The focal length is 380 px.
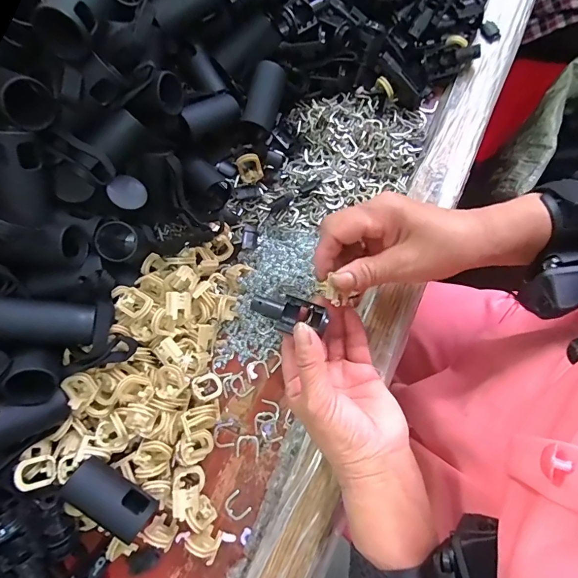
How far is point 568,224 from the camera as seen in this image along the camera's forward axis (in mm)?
248

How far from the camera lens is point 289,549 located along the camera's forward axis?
282mm

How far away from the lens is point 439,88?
15.18 inches

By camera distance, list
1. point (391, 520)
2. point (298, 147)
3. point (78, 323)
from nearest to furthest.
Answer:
point (391, 520) → point (78, 323) → point (298, 147)

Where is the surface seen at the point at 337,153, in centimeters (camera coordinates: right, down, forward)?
(4.7, -12.9, 36.4)

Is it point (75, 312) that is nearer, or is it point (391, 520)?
point (391, 520)

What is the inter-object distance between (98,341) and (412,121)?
0.341m

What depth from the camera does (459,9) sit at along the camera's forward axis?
0.362 metres

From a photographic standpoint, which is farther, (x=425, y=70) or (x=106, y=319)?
(x=425, y=70)

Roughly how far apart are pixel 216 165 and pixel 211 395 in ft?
0.692

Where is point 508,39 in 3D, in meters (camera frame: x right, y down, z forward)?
(0.215, -0.245, 0.366)

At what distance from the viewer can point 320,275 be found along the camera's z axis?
26.6 cm

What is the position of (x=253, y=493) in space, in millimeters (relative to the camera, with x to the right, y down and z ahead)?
(-28, 164, 309)

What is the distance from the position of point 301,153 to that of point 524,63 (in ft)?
1.709

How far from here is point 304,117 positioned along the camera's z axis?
37.1 centimetres

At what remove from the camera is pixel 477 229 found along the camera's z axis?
240 millimetres

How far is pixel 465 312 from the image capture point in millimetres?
417

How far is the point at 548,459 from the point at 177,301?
25.8 centimetres

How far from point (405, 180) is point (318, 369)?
0.214 m

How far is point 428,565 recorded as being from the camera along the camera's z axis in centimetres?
21.9

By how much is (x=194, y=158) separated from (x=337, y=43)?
16.9 cm

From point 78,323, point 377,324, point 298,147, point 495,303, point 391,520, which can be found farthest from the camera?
point 495,303

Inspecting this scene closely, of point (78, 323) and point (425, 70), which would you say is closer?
point (78, 323)
